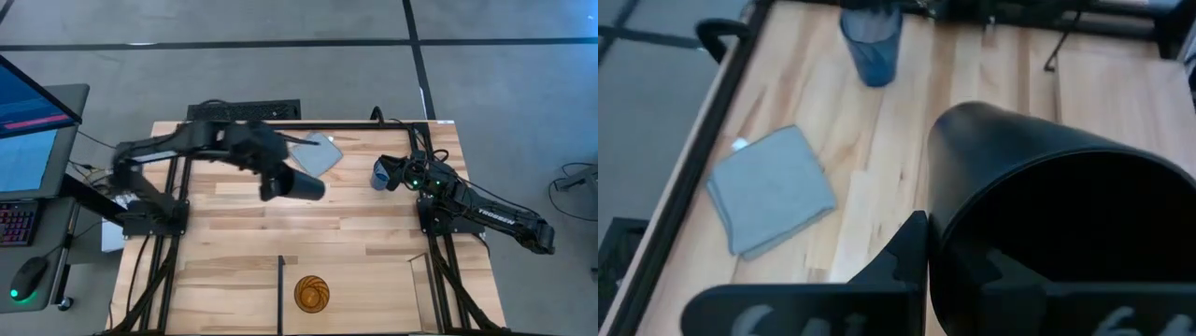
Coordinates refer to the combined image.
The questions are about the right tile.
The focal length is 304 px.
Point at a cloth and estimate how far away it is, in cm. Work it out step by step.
Position in the image: (772, 191)
Edge pixels: (720, 216), (820, 165)
Size in the image = √((820 − 720)² + (216 − 165)²) = 112 px
Physical size ≈ 15.8 cm
Distance from the camera = focal length × physical size ÷ size in the image = 304 × 15.8 ÷ 112 = 42.9 cm
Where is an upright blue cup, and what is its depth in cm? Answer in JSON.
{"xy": [871, 43], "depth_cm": 41.7}
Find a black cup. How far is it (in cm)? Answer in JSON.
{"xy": [1065, 215], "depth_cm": 13.2}
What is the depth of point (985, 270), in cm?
6.3
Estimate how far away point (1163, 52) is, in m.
0.53
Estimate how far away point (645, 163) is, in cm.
132.8
